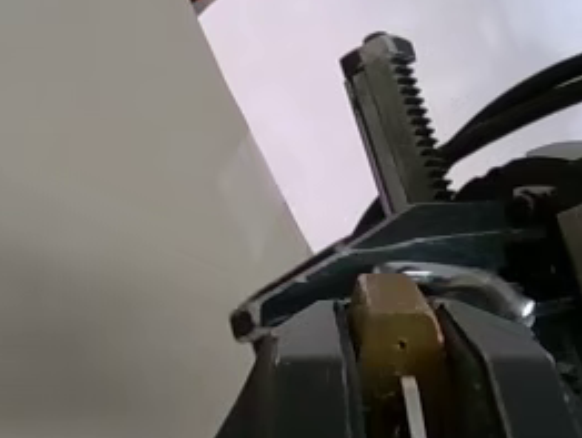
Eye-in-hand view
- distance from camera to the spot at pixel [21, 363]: 0.274 m.
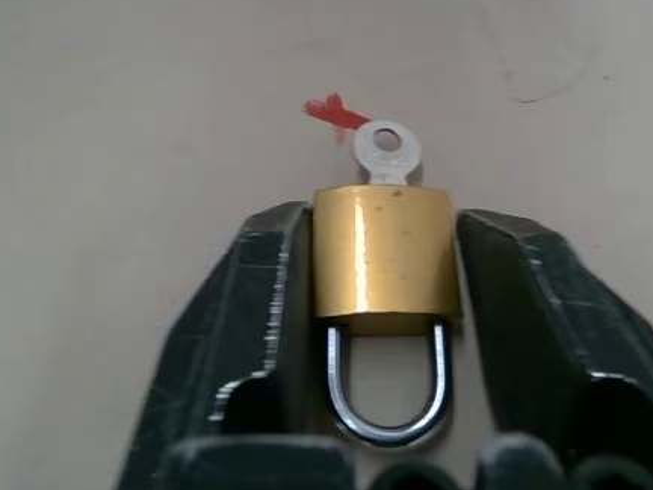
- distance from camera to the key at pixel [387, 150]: 0.109 m.
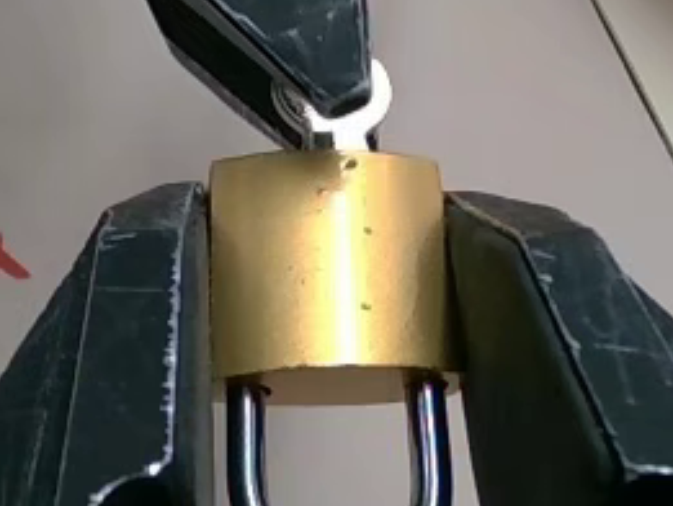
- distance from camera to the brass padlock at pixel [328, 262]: 0.095 m.
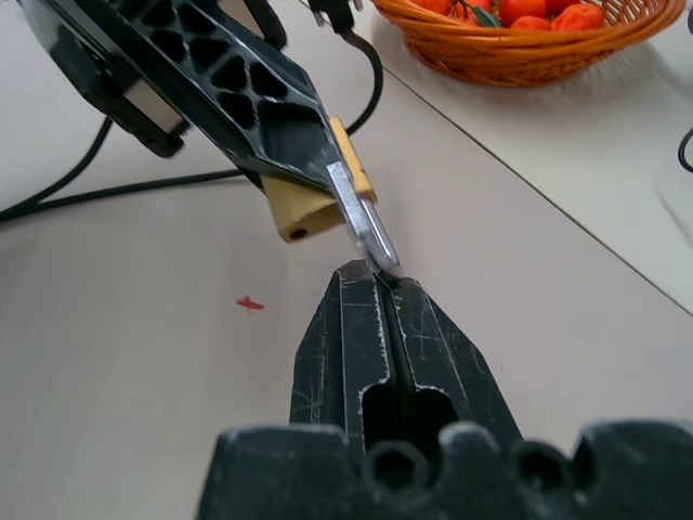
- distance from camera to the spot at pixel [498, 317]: 0.238 m.
